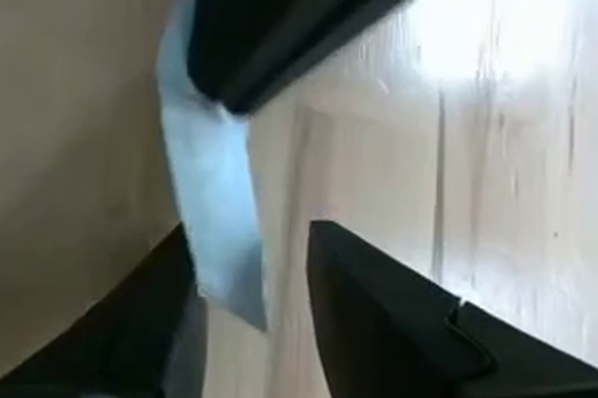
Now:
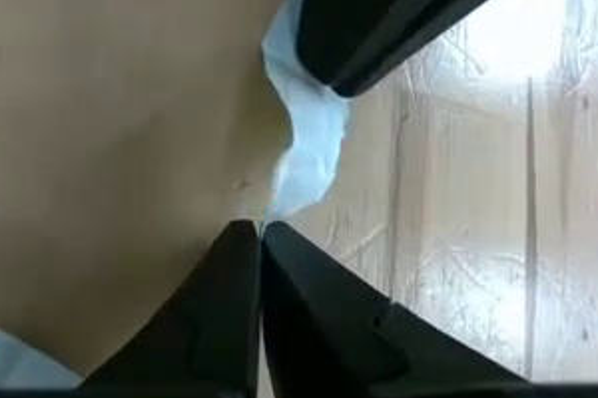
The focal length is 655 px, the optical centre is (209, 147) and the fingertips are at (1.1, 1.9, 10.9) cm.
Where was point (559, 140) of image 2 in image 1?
[471, 157]
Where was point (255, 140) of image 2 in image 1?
[135, 162]
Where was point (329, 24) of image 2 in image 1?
[220, 39]
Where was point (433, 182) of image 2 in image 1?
[334, 200]
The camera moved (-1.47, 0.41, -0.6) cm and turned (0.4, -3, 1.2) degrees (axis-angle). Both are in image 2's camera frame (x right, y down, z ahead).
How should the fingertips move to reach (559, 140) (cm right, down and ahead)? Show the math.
Match in image 1: (471, 157)
Lens distortion: small
Corrected for the turn = (471, 157) rotated by (-0.4, 3, -1.2) degrees = (512, 156)
Parallax in x = 512 − 559 = -47 px
Pixels from centre = 512 − 209 = 303 px
Depth = (focal length × move right − pixels from centre × move ahead) ÷ parallax = (655 × (-1.47) − 303 × (-0.6)) ÷ (-47) = (-962.85 − (-181.8)) ÷ (-47) = -781.05 ÷ (-47) = 16.6 cm
Right of the camera = (x − centre x) × depth ÷ focal length = (559 − 209) × 16.6 ÷ 655 = 8.9 cm
Down from the camera = (y − centre y) × depth ÷ focal length = (140 − 147) × 16.6 ÷ 655 = -0.2 cm
From the fingertips = (right, down, depth) − fingertips = (8.9, -0.2, 16.6) − (1.1, 1.9, 10.9) = (7.8, -2.1, 5.7) cm
Would the fingertips close on that exact spot? no
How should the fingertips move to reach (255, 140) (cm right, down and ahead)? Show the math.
Match in image 1: (135, 162)
Lens distortion: small
Corrected for the turn = (135, 162) rotated by (-0.4, 3, -1.2) degrees = (170, 168)
Parallax in x = 170 − 255 = -85 px
Pixels from centre = 170 − 209 = -39 px
Depth = (focal length × move right − pixels from centre × move ahead) ÷ parallax = (655 × (-1.47) − (-39) × (-0.6)) ÷ (-85) = (-962.85 − 23.4) ÷ (-85) = -986.25 ÷ (-85) = 11.6 cm
Right of the camera = (x − centre x) × depth ÷ focal length = (255 − 209) × 11.6 ÷ 655 = 0.8 cm
Down from the camera = (y − centre y) × depth ÷ focal length = (140 − 147) × 11.6 ÷ 655 = -0.1 cm
From the fingertips = (right, down, depth) − fingertips = (0.8, -0.1, 11.6) − (1.1, 1.9, 10.9) = (-0.3, -2.0, 0.7) cm
Would the fingertips close on that exact spot? maybe
